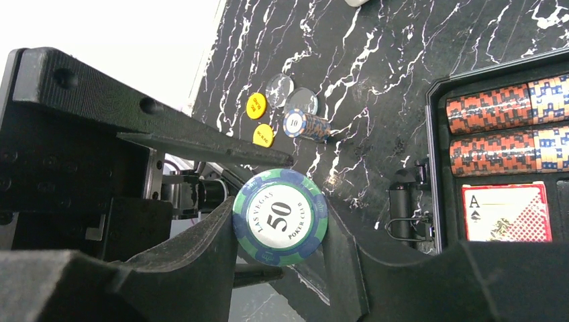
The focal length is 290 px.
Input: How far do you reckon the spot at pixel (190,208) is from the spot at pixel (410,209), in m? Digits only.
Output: 0.339
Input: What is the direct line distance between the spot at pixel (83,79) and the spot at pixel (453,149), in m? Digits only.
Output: 0.308
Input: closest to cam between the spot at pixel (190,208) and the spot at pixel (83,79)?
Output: spot at pixel (83,79)
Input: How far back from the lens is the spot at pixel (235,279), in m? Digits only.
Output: 0.142
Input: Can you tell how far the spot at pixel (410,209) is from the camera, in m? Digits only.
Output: 0.348
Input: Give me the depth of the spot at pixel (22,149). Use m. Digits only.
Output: 0.106
